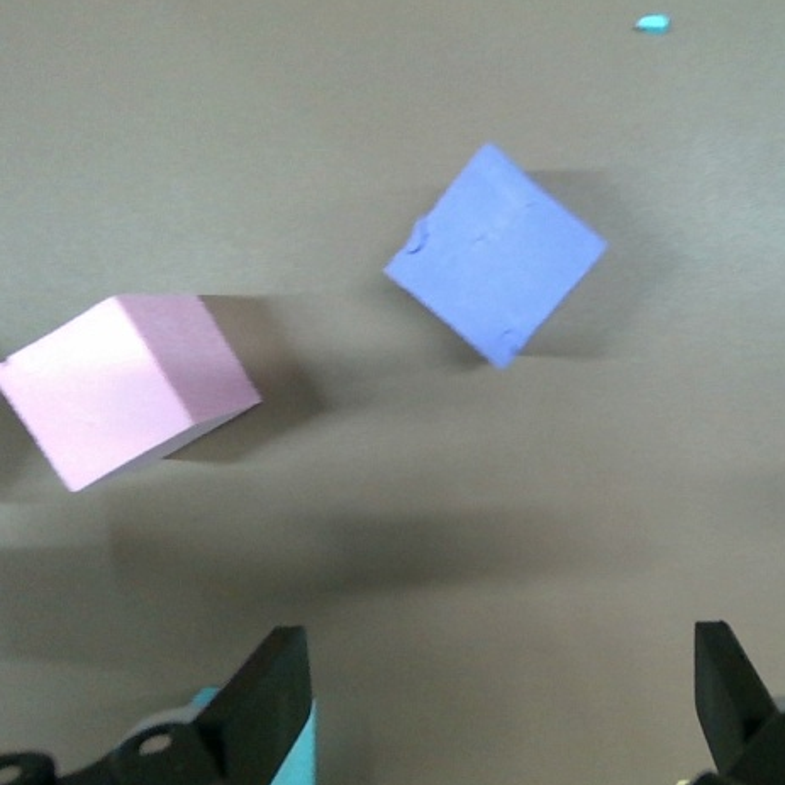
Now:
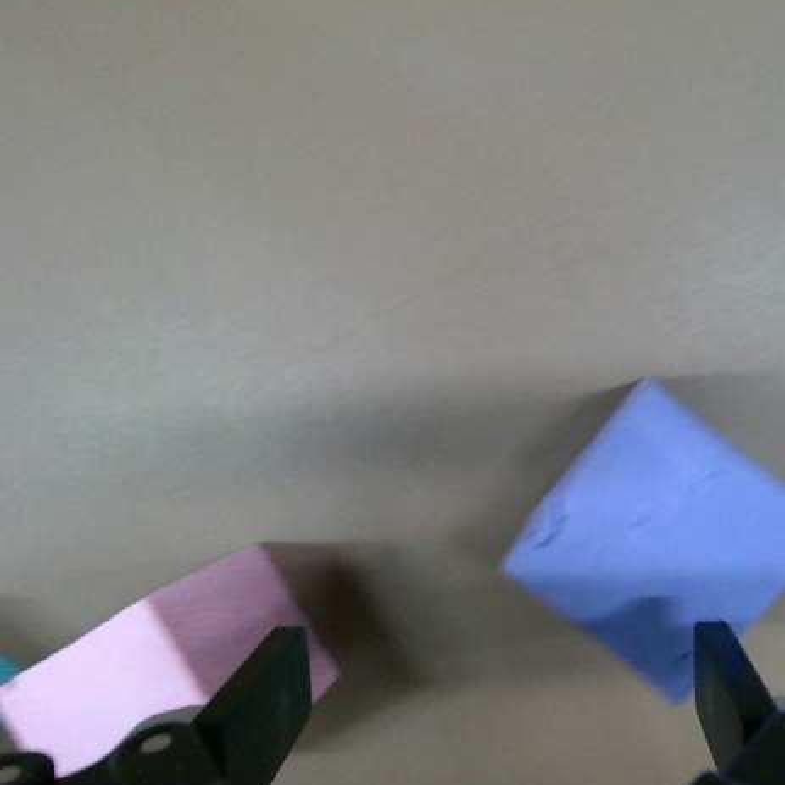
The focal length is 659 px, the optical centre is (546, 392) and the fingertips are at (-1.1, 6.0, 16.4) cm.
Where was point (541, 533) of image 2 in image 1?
[412, 244]
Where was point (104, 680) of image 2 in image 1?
[84, 358]
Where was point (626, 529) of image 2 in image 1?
[470, 243]
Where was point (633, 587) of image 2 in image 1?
[473, 283]
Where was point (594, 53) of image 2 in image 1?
out of view
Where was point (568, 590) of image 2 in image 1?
[429, 286]
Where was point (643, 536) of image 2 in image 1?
[481, 248]
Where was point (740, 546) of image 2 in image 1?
[545, 255]
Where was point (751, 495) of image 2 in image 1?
[554, 219]
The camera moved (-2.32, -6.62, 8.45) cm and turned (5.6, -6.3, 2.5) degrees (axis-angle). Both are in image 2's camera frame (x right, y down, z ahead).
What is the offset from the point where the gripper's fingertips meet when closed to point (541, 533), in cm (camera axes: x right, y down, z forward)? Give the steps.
In image 1: (412, 244)
Lens distortion: small
Corrected for the turn = (412, 244) rotated by (-5.6, 6.3, -2.5) degrees = (483, 316)
Disparity in y = 316 - 533 = -217 px
Pixels from centre = 316 - 392 = -76 px
Depth = (focal length · move down - pixels from centre · move ahead) / disparity = (659 · (-6.62) - (-76) · 8.45) / (-217) = (-4362.58 - (-642.2)) / (-217) = -3720.38 / (-217) = 17.1 cm
Right of the camera = (x - centre x) · depth / focal length = (541 - 546) · 17.1 / 659 = -0.1 cm
Down from the camera = (y - centre y) · depth / focal length = (533 - 392) · 17.1 / 659 = 3.7 cm
Offset = (right, down, depth) - fingertips = (-0.1, 3.7, 17.1) - (-1.1, 6.0, 16.4) = (1.0, -2.3, 0.7) cm
Between the fingers? no
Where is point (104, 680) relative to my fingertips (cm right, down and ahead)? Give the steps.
In image 1: (84, 358)
Lens distortion: small
Corrected for the turn = (84, 358) rotated by (-5.6, 6.3, -2.5) degrees = (185, 440)
Disparity in y = 440 - 680 = -240 px
Pixels from centre = 440 - 392 = 48 px
Depth = (focal length · move down - pixels from centre · move ahead) / disparity = (659 · (-6.62) - 48 · 8.45) / (-240) = (-4362.58 - 405.6) / (-240) = -4768.18 / (-240) = 19.9 cm
Right of the camera ≈ -13.5 cm
Down from the camera ≈ 8.8 cm
Offset = (right, down, depth) - fingertips = (-13.5, 8.8, 19.9) - (-1.1, 6.0, 16.4) = (-12.4, 2.8, 3.5) cm
Between the fingers? no
